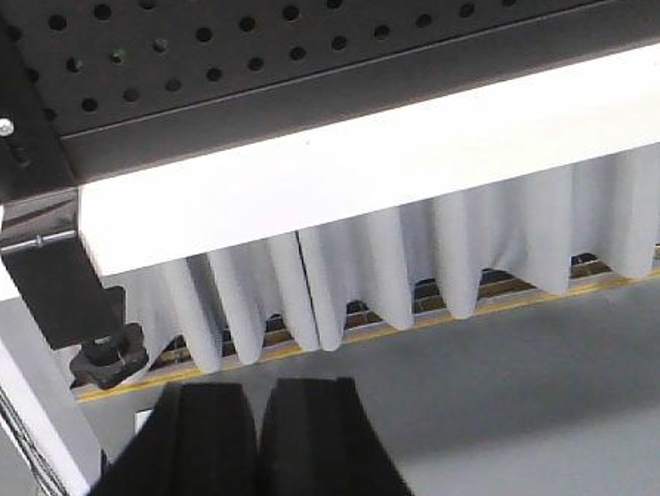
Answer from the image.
Query: the depth at the surface at (605, 11)?
Result: 30 centimeters
Query: How far apart, point to point, are the surface at (423, 453) and the white table at pixel (423, 129)?
Result: 96 centimeters
Query: how far the surface at (296, 290) from the surface at (460, 236)
Result: 29 centimeters
